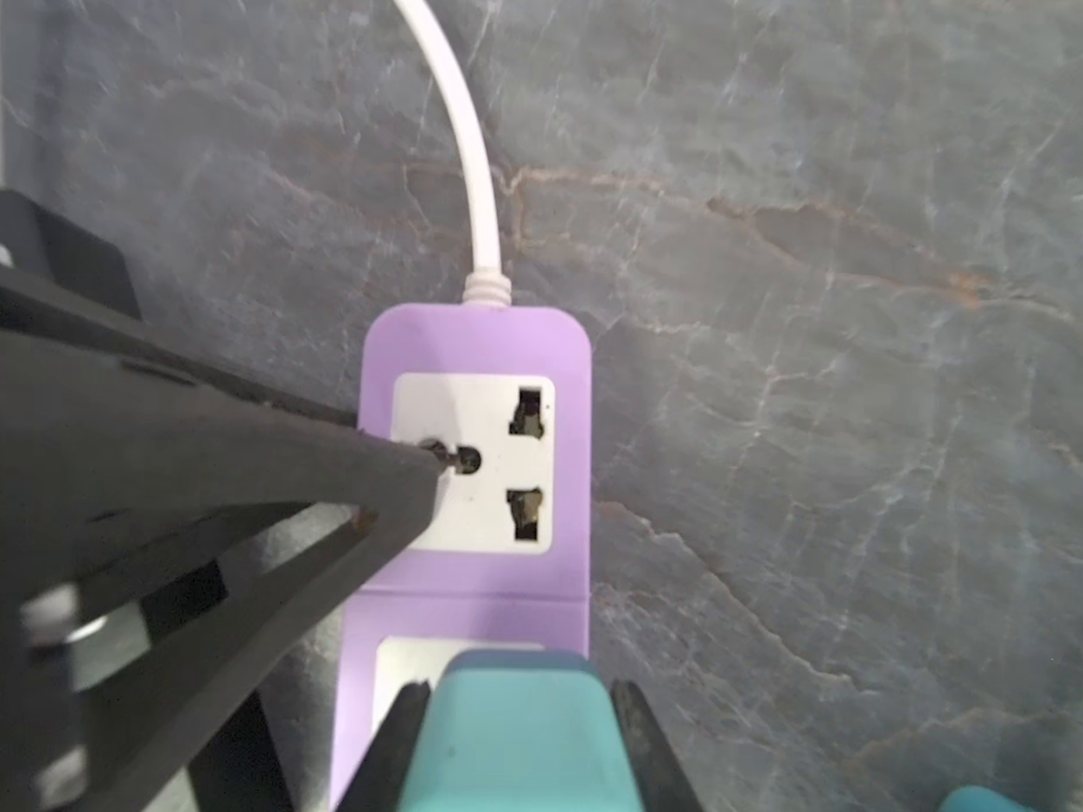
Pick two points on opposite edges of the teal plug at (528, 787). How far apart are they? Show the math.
Actual size ≈ 2.5 cm
Endpoints: (404, 787), (636, 787)
Size in pixels = 636 - 404 = 232 px
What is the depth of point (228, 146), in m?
0.168
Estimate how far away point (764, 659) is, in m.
0.140
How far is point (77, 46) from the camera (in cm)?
17.5
